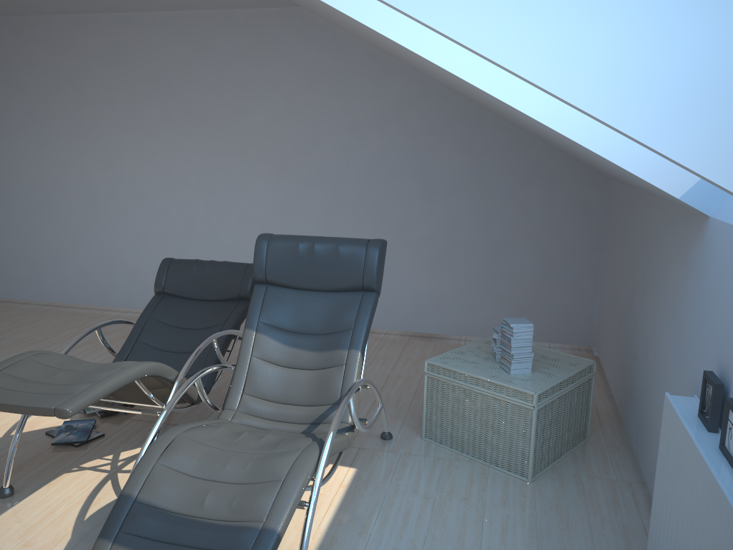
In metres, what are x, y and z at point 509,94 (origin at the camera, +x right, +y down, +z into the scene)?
(0.59, -0.75, 2.65)

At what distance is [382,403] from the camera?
11.9 ft

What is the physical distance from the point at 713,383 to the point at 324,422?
68.4 inches

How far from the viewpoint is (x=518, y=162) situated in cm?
546

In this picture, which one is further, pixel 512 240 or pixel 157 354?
pixel 512 240

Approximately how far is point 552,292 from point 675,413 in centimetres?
325

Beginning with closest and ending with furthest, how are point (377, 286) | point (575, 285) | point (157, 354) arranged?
point (377, 286), point (157, 354), point (575, 285)

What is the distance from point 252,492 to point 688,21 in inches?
80.0

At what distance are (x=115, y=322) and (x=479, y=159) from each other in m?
3.26

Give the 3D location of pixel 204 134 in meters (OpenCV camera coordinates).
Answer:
(-1.55, -1.34, 6.07)

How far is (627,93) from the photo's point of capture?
129 centimetres

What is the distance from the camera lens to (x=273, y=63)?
5.78 meters

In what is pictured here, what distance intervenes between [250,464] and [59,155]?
515 centimetres

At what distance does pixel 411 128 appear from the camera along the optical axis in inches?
221

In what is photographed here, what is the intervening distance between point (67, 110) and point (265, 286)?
404 cm

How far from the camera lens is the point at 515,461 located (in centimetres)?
346

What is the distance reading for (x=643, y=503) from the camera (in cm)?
323

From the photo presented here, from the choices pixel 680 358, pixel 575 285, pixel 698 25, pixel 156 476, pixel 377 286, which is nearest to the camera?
pixel 698 25

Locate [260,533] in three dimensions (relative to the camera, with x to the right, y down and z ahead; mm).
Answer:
(-370, 900, 2220)

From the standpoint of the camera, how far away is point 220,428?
2858mm

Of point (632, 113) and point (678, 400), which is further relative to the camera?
point (678, 400)

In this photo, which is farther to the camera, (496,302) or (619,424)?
(496,302)

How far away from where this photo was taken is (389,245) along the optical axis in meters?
5.87
